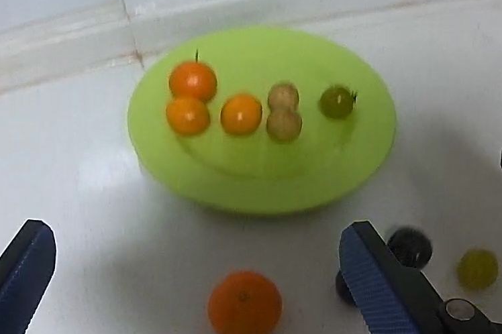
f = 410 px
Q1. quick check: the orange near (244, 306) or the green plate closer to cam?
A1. the orange

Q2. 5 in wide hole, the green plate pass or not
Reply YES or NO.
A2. NO

